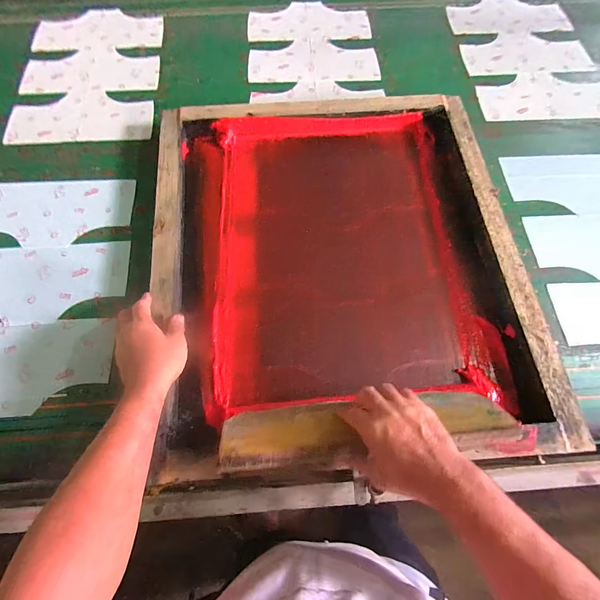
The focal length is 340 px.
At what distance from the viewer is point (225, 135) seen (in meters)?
0.737

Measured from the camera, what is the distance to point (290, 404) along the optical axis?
0.505m

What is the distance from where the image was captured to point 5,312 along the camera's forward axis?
1.857 feet

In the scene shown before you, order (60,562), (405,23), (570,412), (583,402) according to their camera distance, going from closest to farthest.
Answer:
(60,562) < (570,412) < (583,402) < (405,23)

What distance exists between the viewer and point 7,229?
0.641 metres

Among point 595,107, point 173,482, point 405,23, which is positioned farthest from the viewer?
point 405,23

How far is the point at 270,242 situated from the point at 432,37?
75.6 centimetres

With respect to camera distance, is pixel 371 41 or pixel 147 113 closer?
pixel 147 113

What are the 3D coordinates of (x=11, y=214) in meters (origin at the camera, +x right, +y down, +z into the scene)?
(-0.572, -0.166, 0.651)

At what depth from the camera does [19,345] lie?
1.795 feet

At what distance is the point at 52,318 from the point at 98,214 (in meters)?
0.225

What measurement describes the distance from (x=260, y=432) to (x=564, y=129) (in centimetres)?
96.0

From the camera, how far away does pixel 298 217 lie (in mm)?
677

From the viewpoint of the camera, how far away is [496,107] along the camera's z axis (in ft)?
2.741

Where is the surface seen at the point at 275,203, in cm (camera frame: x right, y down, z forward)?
(-5.0, -18.9, 68.2)

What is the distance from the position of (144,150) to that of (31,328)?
16.47 inches

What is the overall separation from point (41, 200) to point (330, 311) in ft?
2.037

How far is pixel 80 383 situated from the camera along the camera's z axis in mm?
535

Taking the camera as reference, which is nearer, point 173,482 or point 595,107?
point 173,482

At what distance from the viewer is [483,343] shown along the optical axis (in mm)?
574

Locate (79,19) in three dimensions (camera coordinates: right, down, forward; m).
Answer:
(-0.611, -0.770, 0.946)

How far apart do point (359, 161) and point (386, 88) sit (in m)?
0.244

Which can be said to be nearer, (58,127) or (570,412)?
(570,412)
